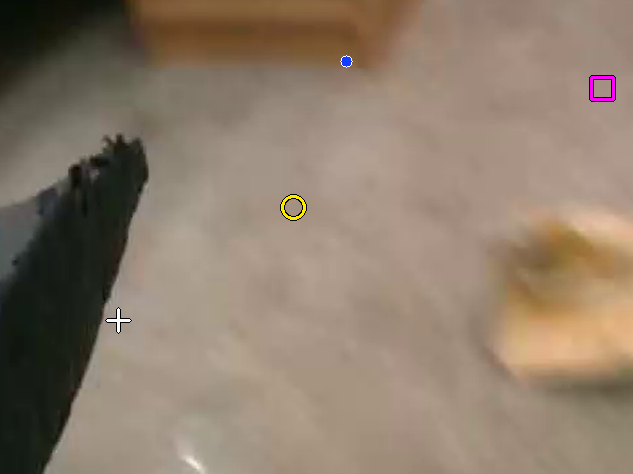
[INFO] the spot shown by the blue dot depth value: 93.3 cm.
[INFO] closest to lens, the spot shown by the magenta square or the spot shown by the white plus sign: The spot shown by the white plus sign.
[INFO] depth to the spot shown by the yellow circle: 72.4 cm.
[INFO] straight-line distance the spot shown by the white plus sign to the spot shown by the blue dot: 44.4 cm.
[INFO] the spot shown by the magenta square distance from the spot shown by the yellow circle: 39.6 cm.
